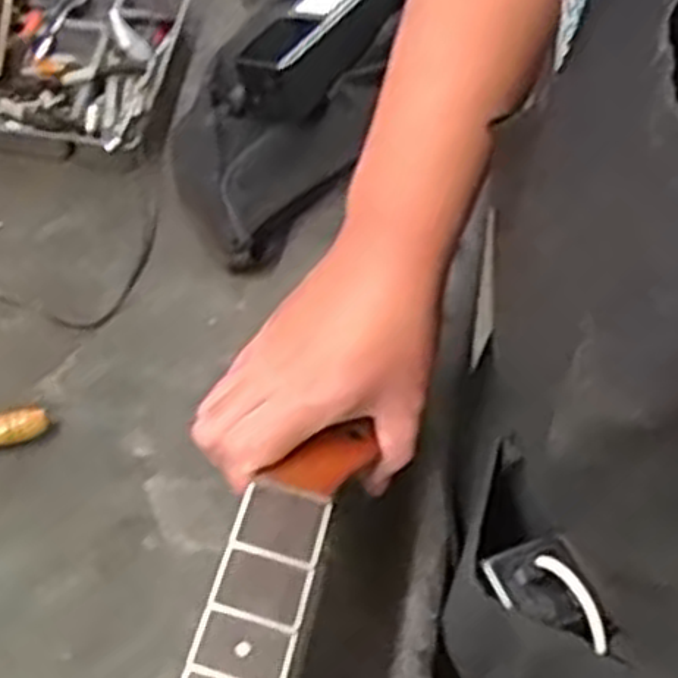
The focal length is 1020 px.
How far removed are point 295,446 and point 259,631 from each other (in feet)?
0.340

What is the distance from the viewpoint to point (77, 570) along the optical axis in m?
0.596

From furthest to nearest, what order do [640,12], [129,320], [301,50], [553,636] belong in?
[301,50] → [129,320] → [553,636] → [640,12]

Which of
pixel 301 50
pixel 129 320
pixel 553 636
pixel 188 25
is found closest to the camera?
pixel 553 636

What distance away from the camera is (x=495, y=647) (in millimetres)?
532

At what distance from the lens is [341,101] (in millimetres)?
787

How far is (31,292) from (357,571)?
29.9cm

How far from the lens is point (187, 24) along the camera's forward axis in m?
0.839

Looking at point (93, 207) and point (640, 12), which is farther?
point (93, 207)

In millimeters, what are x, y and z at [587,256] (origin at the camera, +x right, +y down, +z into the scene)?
(80, -26, 360)

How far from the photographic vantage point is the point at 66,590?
1.931 feet

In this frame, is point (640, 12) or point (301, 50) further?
point (301, 50)

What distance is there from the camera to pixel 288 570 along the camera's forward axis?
50.2 cm

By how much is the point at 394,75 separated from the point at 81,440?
29.1 cm

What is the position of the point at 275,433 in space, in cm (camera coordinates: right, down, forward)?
(-3.4, 5.0, 53.4)

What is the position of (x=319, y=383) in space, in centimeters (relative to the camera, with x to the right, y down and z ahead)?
(-1.1, 2.4, 53.8)

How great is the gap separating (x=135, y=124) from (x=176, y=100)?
5.1 cm

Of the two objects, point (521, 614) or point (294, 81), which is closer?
point (521, 614)

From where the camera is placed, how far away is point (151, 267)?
0.719 meters

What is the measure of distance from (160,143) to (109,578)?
342mm

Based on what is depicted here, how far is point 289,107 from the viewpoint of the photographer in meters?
0.776

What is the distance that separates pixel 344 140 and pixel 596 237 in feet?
1.402

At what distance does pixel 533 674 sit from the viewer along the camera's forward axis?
518mm
